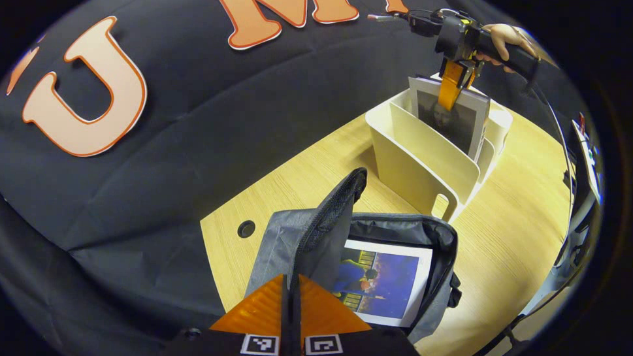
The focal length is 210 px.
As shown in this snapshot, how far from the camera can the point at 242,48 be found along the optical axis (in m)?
0.332

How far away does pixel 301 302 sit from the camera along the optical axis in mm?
96

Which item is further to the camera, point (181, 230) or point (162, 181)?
point (181, 230)

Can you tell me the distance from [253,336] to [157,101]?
439 millimetres

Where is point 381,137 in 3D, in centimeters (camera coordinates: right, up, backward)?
(12.6, 8.8, -37.9)

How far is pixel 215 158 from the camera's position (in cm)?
48.0

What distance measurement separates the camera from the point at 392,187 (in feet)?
1.579

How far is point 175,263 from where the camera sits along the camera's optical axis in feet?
1.889

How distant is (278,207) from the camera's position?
1.810 ft

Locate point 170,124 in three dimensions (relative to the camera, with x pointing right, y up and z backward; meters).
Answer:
(-0.294, 0.135, -0.344)

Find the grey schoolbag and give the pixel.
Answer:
(430, 242)

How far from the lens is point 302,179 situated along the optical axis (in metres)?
0.597

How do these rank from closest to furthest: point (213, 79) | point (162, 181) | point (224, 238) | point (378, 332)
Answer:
point (378, 332)
point (213, 79)
point (162, 181)
point (224, 238)

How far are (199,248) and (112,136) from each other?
548mm

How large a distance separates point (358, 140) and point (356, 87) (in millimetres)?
194

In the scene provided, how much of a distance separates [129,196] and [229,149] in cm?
30.0

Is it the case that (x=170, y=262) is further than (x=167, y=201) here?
Yes

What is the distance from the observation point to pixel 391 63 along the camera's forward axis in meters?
0.588
